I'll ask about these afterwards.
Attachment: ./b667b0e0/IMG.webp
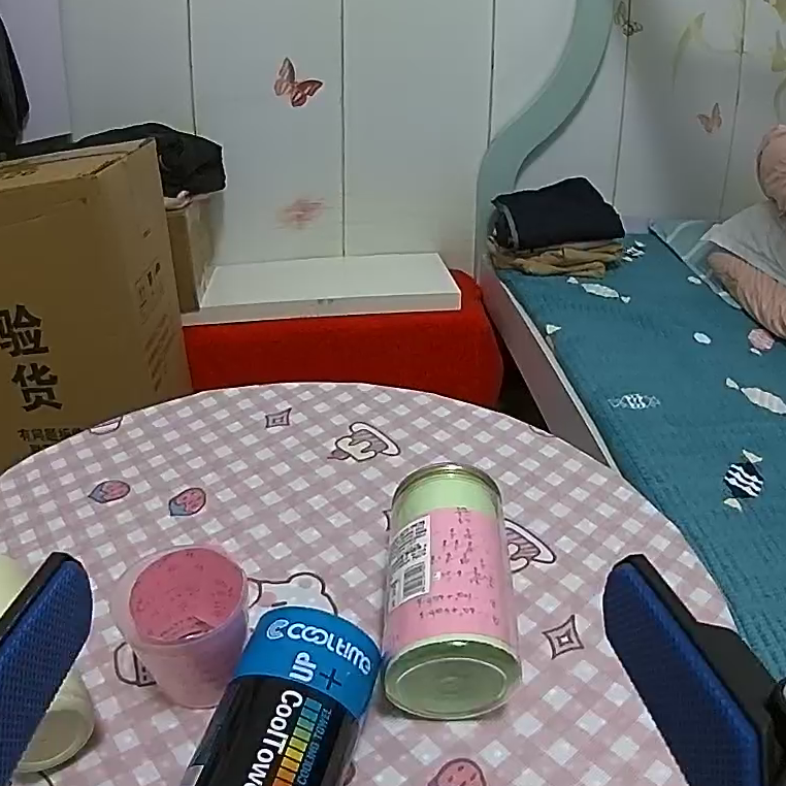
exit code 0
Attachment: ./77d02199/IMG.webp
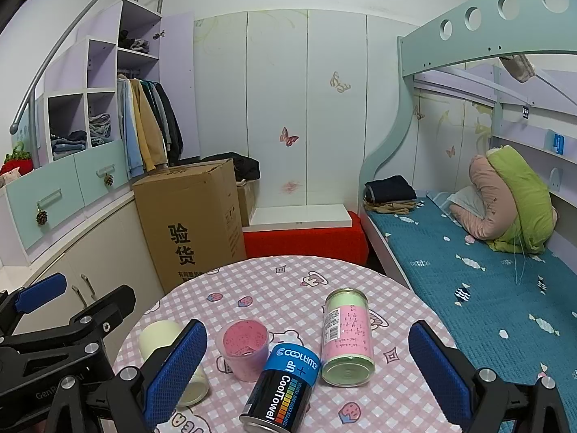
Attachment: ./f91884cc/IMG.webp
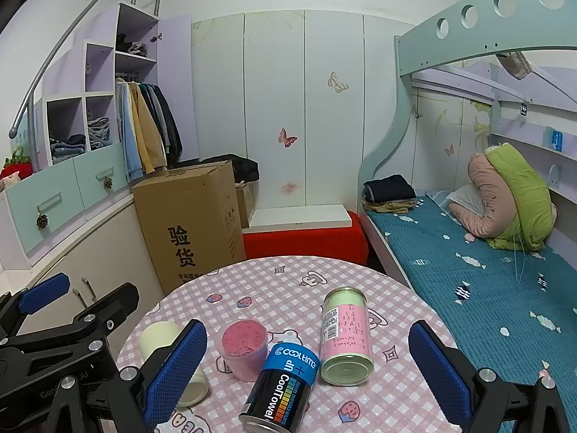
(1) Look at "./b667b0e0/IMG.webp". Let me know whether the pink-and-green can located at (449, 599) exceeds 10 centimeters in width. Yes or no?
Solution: no
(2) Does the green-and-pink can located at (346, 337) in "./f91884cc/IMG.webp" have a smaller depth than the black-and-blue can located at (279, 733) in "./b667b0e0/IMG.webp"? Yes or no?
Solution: no
